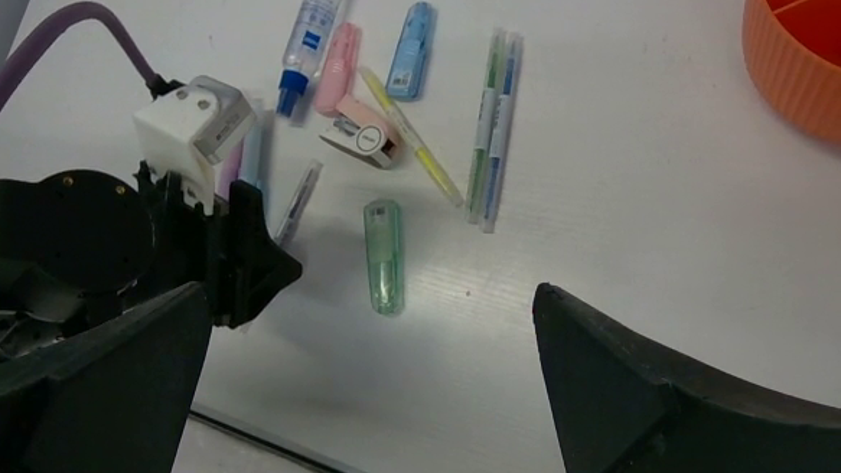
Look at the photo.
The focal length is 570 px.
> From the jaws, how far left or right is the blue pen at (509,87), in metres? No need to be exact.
0.09 metres right
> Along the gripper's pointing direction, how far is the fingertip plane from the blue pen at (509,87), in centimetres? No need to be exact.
around 26 centimetres
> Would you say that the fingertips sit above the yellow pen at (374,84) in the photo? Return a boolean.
false
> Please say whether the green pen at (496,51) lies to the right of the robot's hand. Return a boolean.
true
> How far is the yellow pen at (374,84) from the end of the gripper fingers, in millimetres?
around 339 millimetres
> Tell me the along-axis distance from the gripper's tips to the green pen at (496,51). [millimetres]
around 293 millimetres
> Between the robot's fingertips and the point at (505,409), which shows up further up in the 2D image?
the robot's fingertips
